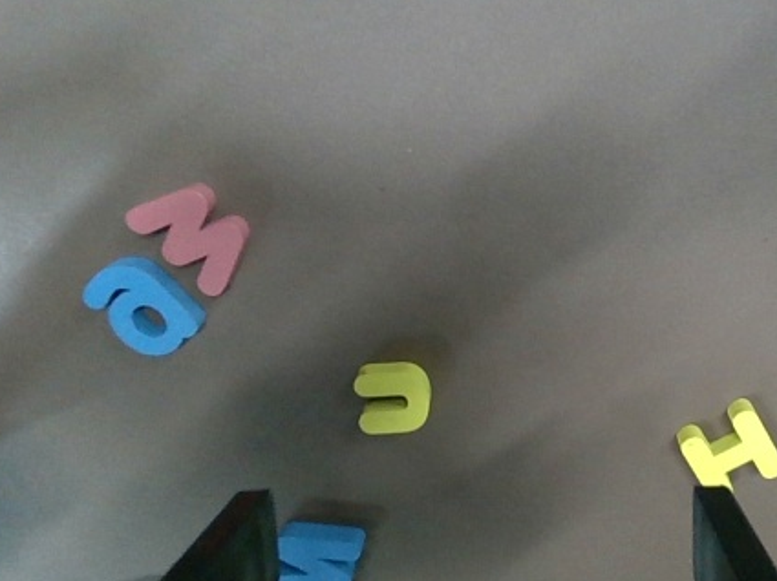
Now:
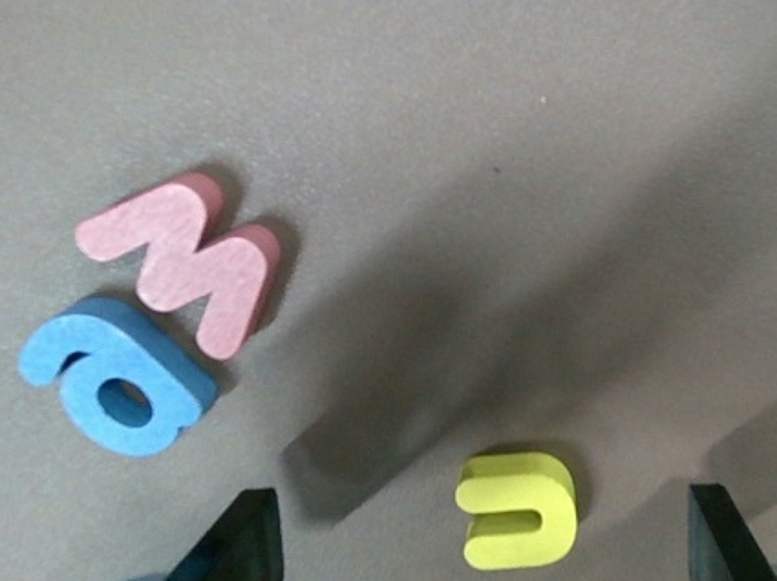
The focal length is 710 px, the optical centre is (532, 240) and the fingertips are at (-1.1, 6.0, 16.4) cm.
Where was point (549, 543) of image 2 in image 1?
[412, 417]
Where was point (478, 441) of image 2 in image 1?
[371, 352]
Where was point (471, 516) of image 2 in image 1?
[363, 398]
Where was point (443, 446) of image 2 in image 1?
[349, 353]
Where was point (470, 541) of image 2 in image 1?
[363, 415]
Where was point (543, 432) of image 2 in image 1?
[411, 348]
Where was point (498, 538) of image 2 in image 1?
[380, 413]
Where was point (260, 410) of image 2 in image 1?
[234, 328]
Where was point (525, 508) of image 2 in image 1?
[397, 395]
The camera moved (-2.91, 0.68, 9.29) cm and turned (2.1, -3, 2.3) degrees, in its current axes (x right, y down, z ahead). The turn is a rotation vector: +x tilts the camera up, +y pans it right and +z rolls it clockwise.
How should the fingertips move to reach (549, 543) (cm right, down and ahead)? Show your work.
In image 1: (412, 417)
Lens distortion: small
Without the rotation = (412, 417) rotated by (-2.1, 3, -2.3) degrees = (457, 447)
Parallax in y = 447 − 543 = -96 px
Pixels from centre = 447 − 240 = 207 px
Depth = (focal length × move down − pixels from centre × move ahead) / parallax = (710 × 0.68 − 207 × 9.29) / (-96) = (482.8 − 1923.03) / (-96) = -1440.23 / (-96) = 15.0 cm
Right of the camera = (x − centre x) × depth / focal length = (549 − 532) × 15.0 / 710 = 0.4 cm
Down from the camera = (y − centre y) × depth / focal length = (543 − 240) × 15.0 / 710 = 6.4 cm
From the fingertips = (right, down, depth) − fingertips = (0.4, 6.4, 15.0) − (-1.1, 6.0, 16.4) = (1.5, 0.4, -1.4) cm
Would the fingertips close on that exact spot? yes
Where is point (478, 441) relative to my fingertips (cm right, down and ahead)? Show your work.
In image 1: (371, 352)
Lens distortion: small
Without the rotation = (371, 352) rotated by (-2.1, 3, -2.3) degrees = (414, 383)
Parallax in x = 414 − 478 = -64 px
Pixels from centre = 414 − 532 = -118 px
Depth = (focal length × move right − pixels from centre × move ahead) / parallax = (710 × (-2.91) − (-118) × 9.29) / (-64) = (-2066.1 − (-1096.22)) / (-64) = -969.88 / (-64) = 15.2 cm
Right of the camera = (x − centre x) × depth / focal length = (478 − 532) × 15.2 / 710 = -1.2 cm
Down from the camera = (y − centre y) × depth / focal length = (441 − 240) × 15.2 / 710 = 4.3 cm
From the fingertips = (right, down, depth) − fingertips = (-1.2, 4.3, 15.2) − (-1.1, 6.0, 16.4) = (-0.1, -1.7, -1.2) cm
Would the fingertips close on that exact spot? maybe
